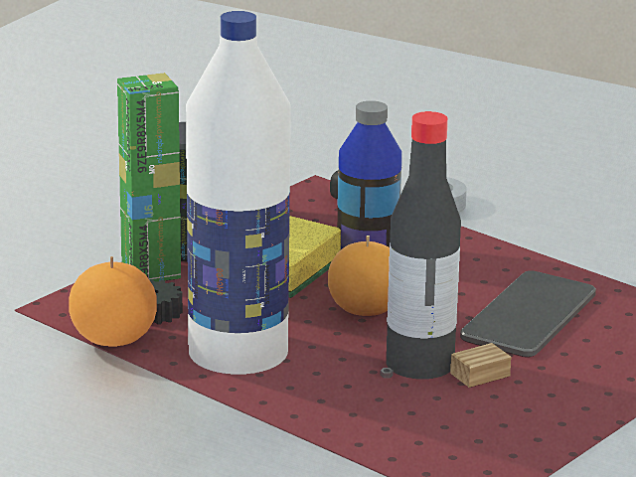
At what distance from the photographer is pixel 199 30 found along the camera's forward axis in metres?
2.69

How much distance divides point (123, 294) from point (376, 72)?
764mm

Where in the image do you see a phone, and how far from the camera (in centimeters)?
(528, 313), 197.8 centimeters

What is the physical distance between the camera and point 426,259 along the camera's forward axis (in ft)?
6.01

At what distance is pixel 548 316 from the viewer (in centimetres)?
197.4

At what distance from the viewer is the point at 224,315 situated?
1.86m

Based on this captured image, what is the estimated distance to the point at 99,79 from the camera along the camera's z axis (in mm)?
2534

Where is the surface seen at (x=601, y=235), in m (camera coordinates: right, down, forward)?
(0.282, -0.003, 2.160)

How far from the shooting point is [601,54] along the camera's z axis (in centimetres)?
443.2

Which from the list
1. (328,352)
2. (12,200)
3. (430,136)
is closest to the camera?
(430,136)

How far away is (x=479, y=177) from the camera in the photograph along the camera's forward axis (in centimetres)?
228.7

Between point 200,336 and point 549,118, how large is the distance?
70.2 cm

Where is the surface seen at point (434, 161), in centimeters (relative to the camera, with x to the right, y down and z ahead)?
(9.7, -6.4, 181.0)

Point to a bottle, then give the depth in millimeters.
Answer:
[238,207], 1815 millimeters

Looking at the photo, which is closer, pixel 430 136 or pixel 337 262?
pixel 430 136

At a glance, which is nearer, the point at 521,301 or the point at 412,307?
the point at 412,307

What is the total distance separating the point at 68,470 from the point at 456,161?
0.74 m

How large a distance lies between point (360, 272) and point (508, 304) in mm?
147

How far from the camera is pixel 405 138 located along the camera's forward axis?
7.813 feet
